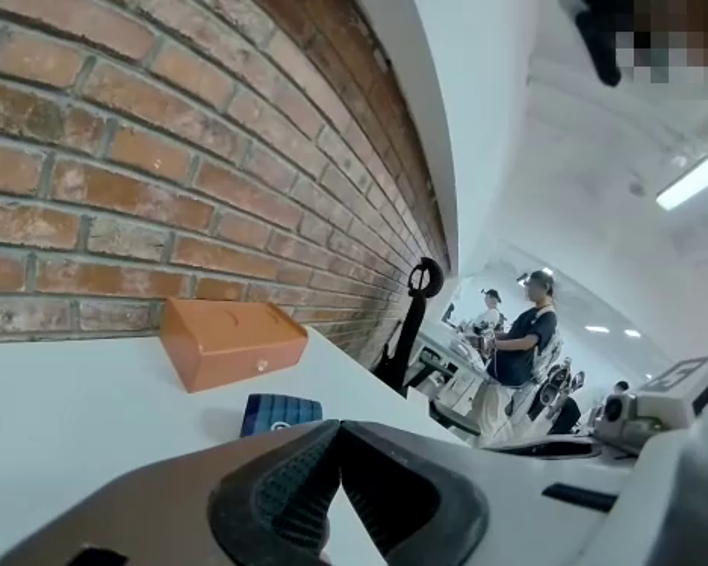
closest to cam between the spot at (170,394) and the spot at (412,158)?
the spot at (170,394)
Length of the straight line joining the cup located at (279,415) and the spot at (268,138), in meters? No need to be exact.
0.41 meters
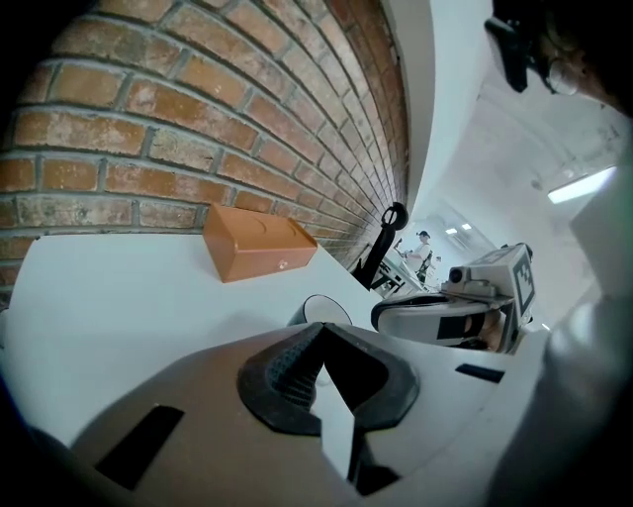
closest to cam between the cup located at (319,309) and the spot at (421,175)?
the cup located at (319,309)
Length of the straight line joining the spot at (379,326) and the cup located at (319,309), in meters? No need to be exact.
0.10 meters
